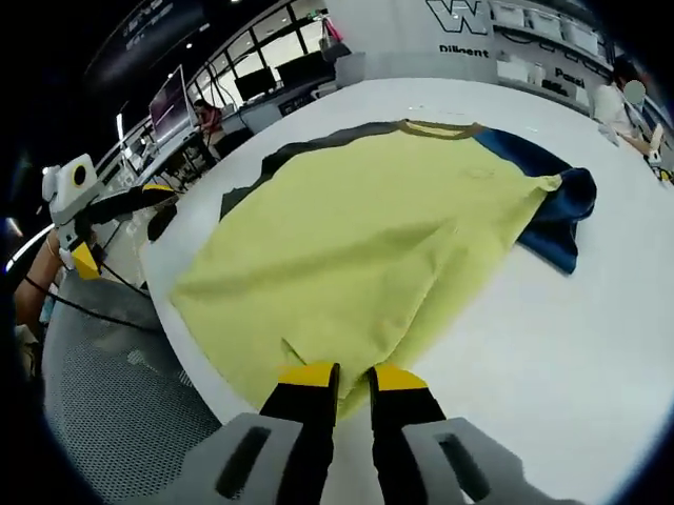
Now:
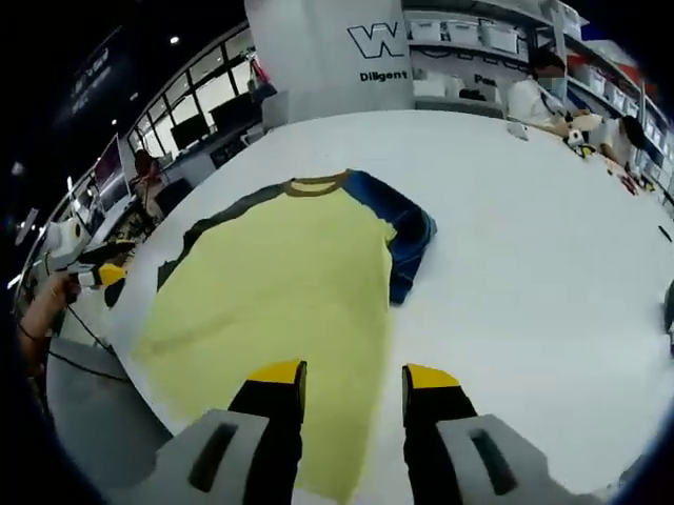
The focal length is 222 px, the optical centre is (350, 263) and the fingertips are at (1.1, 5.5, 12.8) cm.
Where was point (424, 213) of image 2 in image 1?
[590, 178]
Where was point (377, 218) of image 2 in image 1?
[524, 175]
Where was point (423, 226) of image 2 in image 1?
[592, 189]
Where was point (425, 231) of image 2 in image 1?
[593, 194]
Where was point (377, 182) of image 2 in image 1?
[521, 140]
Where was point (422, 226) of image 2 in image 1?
[591, 188]
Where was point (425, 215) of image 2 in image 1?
[591, 181]
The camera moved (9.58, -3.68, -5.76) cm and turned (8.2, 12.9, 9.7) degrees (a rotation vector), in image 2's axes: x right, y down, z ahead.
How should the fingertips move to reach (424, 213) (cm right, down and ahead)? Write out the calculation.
Match in image 1: (590, 178)
Lens distortion: too large to triangulate
Estimated depth: about 20.3 cm
Right of the camera: about 7.2 cm
Down from the camera: about -4.9 cm
Offset = (right, down, depth) - fingertips = (7.2, -4.9, 20.3) - (1.1, 5.5, 12.8) = (6.1, -10.4, 7.5) cm
If I closed now, would that point be between the fingertips? no
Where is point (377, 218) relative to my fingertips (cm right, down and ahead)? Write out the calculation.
Match in image 1: (524, 175)
Lens distortion: too large to triangulate
Estimated depth: about 28.3 cm
Right of the camera: about 3.5 cm
Down from the camera: about -5.9 cm
Offset = (right, down, depth) - fingertips = (3.5, -5.9, 28.3) - (1.1, 5.5, 12.8) = (2.4, -11.4, 15.5) cm
If I closed now, would that point be between the fingertips? no
